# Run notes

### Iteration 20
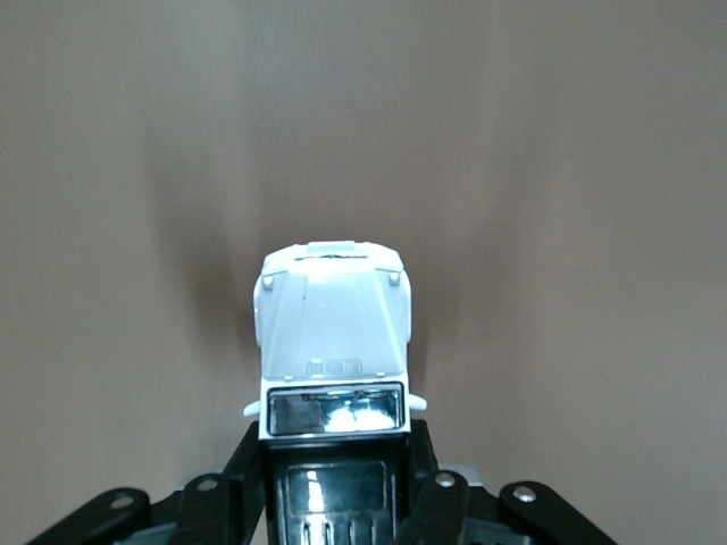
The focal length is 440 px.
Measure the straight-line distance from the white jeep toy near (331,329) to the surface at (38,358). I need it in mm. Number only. 105

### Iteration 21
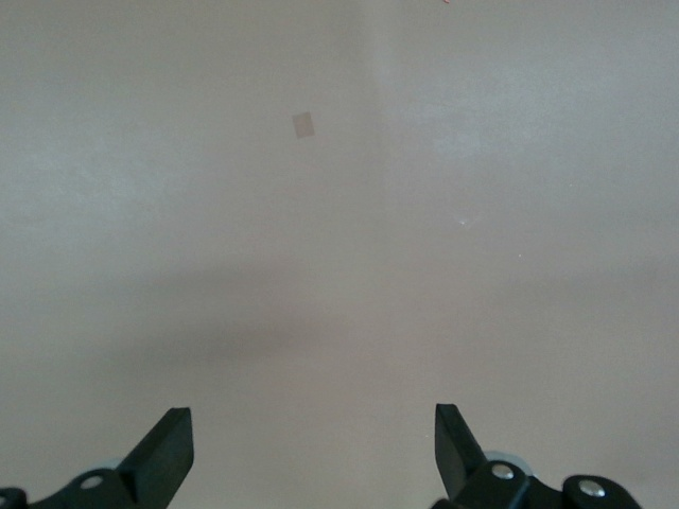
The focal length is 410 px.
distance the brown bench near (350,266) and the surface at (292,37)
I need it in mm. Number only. 299
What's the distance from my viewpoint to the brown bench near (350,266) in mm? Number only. 560
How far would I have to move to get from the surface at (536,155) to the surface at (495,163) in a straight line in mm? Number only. 53
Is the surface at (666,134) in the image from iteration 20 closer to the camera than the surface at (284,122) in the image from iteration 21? Yes.
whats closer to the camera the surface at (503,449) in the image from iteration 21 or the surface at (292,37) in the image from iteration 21 surface at (292,37) in the image from iteration 21
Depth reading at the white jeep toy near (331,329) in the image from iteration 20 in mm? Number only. 140
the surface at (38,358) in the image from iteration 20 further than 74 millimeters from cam Yes.
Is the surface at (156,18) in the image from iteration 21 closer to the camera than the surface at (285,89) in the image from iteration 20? No.
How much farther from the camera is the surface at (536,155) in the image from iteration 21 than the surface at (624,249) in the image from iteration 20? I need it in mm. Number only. 359
